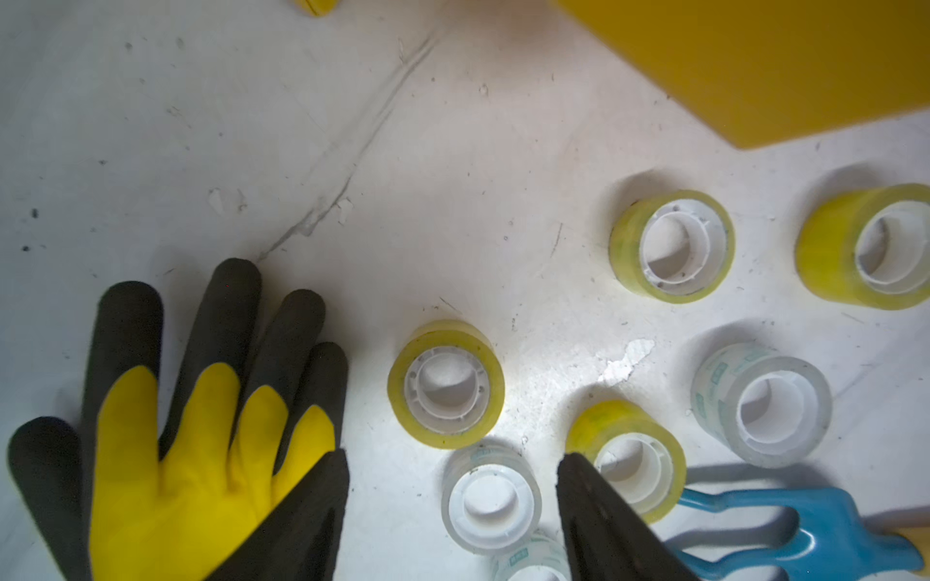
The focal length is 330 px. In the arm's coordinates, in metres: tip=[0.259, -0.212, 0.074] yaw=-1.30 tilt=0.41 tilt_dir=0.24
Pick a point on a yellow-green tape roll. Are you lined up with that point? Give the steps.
Yellow-green tape roll: at (447, 376)
Where the gripper would land: (456, 393)
Error right in the picture: about -0.004 m
Error up in the picture: about 0.007 m
Picture right, in the arm's axes = (cos(yaw), sin(yaw)) = (cos(-1.30), sin(-1.30)) = (0.267, -0.964)
Picture up, in the arm's axes = (-sin(yaw), cos(yaw)) = (0.964, 0.267)
Move = error right * picture right + error up * picture up = -0.004 * (0.267, -0.964) + 0.007 * (0.964, 0.267) = (0.006, 0.006) m
New position = tip + move = (0.259, -0.212) + (0.006, 0.006) = (0.265, -0.206) m
Length of the move = sqrt(0.006^2 + 0.006^2) = 0.008 m
Lined up (within 0.02 m)? 0.008 < 0.02, so yes
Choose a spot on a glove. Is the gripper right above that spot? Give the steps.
Glove: at (143, 507)
Where the gripper would land: (456, 393)
Error right in the picture: about -0.119 m
Error up in the picture: about -0.028 m
Picture right, in the arm's axes = (cos(yaw), sin(yaw)) = (cos(-1.30), sin(-1.30)) = (0.267, -0.964)
Picture up, in the arm's axes = (-sin(yaw), cos(yaw)) = (0.964, 0.267)
Move = error right * picture right + error up * picture up = -0.119 * (0.267, -0.964) + (-0.028) * (0.964, 0.267) = (-0.059, 0.107) m
New position = tip + move = (0.259, -0.212) + (-0.059, 0.107) = (0.200, -0.105) m
Length of the move = sqrt((-0.059)^2 + 0.107^2) = 0.122 m
Lined up (within 0.02 m)? 0.122 >= 0.02, so no
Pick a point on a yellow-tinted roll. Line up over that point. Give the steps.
Yellow-tinted roll: at (615, 432)
Where the gripper would land: (456, 393)
Error right in the picture: about 0.067 m
Error up in the picture: about -0.011 m
Picture right, in the arm's axes = (cos(yaw), sin(yaw)) = (cos(-1.30), sin(-1.30)) = (0.267, -0.964)
Picture up, in the arm's axes = (-sin(yaw), cos(yaw)) = (0.964, 0.267)
Move = error right * picture right + error up * picture up = 0.067 * (0.267, -0.964) + (-0.011) * (0.964, 0.267) = (0.007, -0.068) m
New position = tip + move = (0.259, -0.212) + (0.007, -0.068) = (0.266, -0.280) m
Length of the move = sqrt(0.007^2 + (-0.068)^2) = 0.068 m
Lined up before the move (within 0.02 m)? 0.068 >= 0.02, so no
